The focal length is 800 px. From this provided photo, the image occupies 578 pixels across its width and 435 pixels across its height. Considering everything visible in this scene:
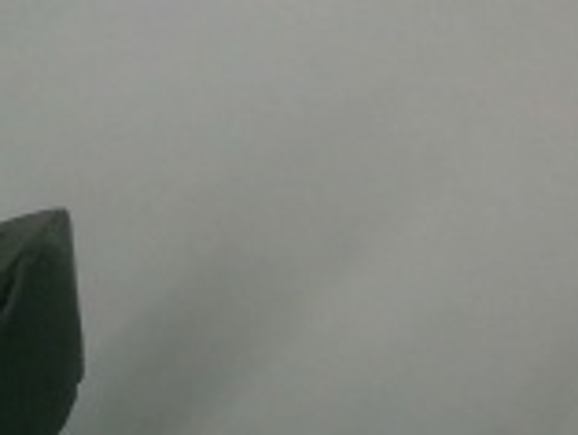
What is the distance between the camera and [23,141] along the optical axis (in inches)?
5.91

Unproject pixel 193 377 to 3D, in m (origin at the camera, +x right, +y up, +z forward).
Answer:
(-0.017, -0.029, 0.145)

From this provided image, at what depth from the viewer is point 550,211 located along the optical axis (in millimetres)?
174

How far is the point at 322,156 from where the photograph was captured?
164mm

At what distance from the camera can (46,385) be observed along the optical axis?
0.09 meters

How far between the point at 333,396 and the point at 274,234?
3.3cm

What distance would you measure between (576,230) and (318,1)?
75 mm

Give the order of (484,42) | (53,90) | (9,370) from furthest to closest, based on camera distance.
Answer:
1. (484,42)
2. (53,90)
3. (9,370)

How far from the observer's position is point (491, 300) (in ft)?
0.54

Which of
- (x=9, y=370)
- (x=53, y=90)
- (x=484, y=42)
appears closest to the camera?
(x=9, y=370)

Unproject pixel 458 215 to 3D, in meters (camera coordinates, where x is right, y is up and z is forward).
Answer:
(0.036, 0.000, 0.168)

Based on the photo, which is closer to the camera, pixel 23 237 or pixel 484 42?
pixel 23 237

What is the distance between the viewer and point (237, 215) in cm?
15.6

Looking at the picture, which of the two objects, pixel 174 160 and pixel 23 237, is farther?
pixel 174 160

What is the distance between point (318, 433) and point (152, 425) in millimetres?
30

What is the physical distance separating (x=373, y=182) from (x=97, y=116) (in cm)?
5.7

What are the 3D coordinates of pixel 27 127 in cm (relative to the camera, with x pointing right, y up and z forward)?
(-4.9, 1.7, 15.1)

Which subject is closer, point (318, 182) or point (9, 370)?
point (9, 370)

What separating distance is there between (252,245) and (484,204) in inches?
2.04

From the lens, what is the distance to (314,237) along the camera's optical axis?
0.16 m

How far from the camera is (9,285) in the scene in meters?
0.08

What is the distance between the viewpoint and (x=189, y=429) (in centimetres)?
14.2

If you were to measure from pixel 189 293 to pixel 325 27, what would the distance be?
0.07 metres
